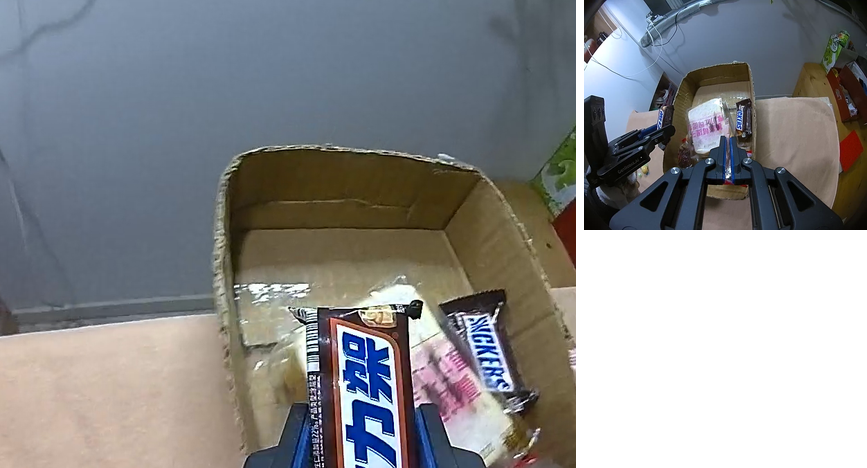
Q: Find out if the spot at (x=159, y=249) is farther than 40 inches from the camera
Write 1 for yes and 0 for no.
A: 0
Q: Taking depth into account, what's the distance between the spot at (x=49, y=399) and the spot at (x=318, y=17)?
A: Looks like 18.8 inches.
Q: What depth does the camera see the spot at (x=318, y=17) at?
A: 18.6 inches, roughly.
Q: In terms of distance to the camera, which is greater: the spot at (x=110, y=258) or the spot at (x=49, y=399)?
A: Looks like the spot at (x=110, y=258).
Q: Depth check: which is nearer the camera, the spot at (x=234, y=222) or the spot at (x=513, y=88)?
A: It's the spot at (x=234, y=222).
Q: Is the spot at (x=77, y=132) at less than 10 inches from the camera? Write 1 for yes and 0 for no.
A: 0
